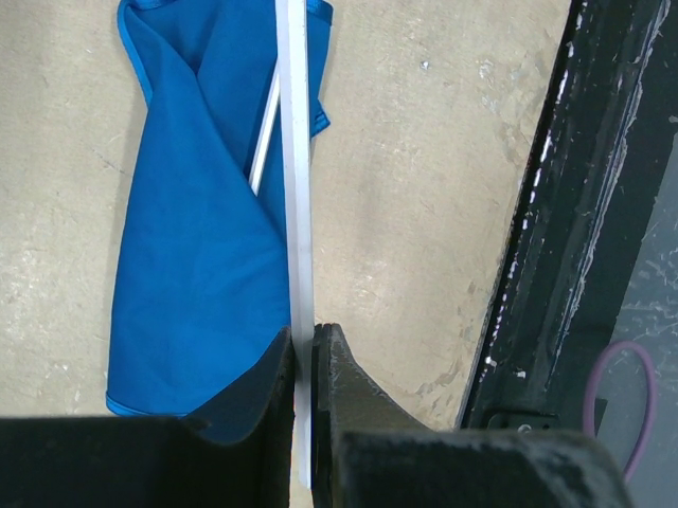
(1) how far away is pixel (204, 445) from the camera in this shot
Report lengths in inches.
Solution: 1.7in.
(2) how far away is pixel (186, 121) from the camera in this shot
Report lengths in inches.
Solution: 9.3in.
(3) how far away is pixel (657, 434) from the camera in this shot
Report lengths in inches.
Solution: 16.4in.
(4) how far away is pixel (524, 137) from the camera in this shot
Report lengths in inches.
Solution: 13.1in.
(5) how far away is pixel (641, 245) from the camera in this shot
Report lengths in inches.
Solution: 14.5in.
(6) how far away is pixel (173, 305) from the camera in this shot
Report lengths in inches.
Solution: 10.4in.
